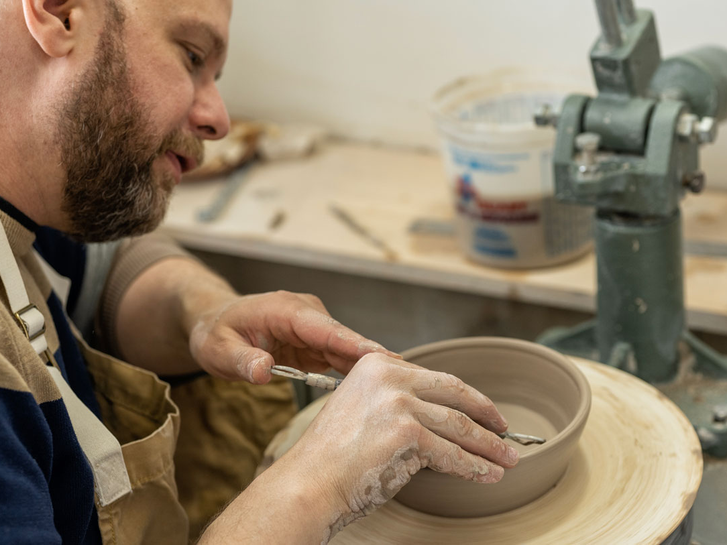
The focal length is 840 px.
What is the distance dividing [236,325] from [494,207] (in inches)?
27.8

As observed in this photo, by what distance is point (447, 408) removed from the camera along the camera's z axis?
0.87 m

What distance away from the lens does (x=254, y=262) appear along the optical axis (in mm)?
2153

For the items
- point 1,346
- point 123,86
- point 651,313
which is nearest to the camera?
point 1,346

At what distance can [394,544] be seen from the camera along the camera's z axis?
93 cm

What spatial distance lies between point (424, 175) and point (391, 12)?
1.33ft

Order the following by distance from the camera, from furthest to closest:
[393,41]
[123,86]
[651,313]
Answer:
[393,41], [651,313], [123,86]

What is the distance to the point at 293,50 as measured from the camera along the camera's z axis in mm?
2195

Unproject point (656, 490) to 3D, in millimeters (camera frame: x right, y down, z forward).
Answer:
(327, 244, 950)

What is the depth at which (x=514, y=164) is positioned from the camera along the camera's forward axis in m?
1.59

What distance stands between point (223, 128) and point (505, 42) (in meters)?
1.01

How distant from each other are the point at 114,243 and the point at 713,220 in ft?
3.98

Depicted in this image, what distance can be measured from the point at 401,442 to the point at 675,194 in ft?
1.98

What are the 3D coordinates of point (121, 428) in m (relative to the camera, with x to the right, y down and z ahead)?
(-0.34, 0.22, 1.16)

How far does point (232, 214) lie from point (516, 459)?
49.7 inches

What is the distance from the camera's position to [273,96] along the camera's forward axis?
7.55 ft

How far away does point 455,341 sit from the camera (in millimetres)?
1091

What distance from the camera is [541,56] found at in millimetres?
1911

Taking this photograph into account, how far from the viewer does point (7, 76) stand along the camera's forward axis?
0.93 m

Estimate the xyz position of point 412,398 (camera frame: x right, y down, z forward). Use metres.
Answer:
(0.05, 0.13, 0.86)

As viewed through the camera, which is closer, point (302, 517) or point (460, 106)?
point (302, 517)

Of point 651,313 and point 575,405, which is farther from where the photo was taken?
point 651,313

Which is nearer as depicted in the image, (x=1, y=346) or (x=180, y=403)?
(x=1, y=346)
